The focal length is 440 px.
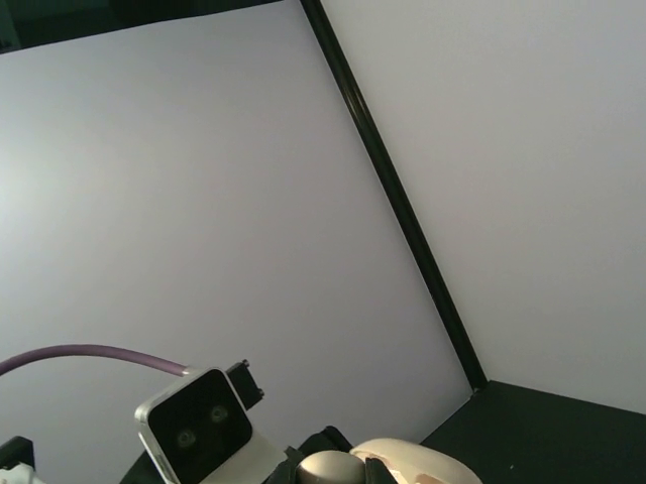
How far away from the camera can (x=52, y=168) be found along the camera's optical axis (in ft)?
2.253

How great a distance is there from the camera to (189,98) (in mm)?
795

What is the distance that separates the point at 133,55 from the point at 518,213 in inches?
28.15

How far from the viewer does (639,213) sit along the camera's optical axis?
0.573 metres

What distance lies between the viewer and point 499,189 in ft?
2.422

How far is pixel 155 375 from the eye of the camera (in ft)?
2.326

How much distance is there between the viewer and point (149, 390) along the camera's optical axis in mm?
702

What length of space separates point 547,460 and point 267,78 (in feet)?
2.750

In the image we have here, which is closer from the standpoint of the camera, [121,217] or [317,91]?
[121,217]

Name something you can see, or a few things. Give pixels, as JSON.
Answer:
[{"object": "purple cable", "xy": [47, 353]}]

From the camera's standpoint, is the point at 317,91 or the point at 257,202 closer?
the point at 257,202

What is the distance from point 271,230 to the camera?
2.736ft

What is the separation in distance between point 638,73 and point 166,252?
71.4 cm

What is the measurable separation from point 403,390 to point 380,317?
0.164 metres

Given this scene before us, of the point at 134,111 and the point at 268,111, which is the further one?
the point at 268,111

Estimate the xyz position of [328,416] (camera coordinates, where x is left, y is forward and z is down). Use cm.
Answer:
(-1.1, 83.5, 33.6)

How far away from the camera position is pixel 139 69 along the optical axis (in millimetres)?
762

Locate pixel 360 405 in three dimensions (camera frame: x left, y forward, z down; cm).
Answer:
(-7.6, 87.1, 32.8)
